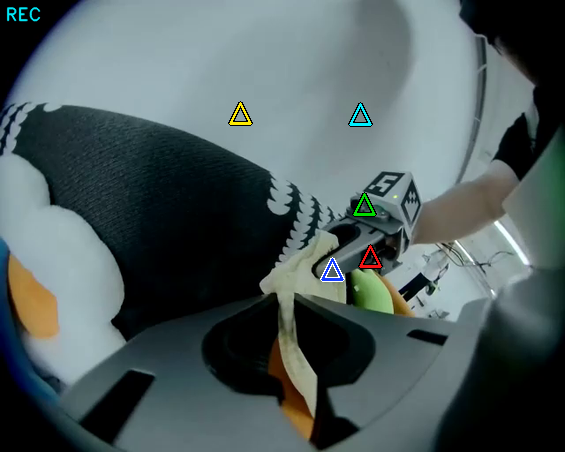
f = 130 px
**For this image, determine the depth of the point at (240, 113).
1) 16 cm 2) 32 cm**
1

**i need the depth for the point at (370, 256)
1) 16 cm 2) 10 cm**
1

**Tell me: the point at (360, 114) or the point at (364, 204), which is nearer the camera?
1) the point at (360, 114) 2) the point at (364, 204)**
2

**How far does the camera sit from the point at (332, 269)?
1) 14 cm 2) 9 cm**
1

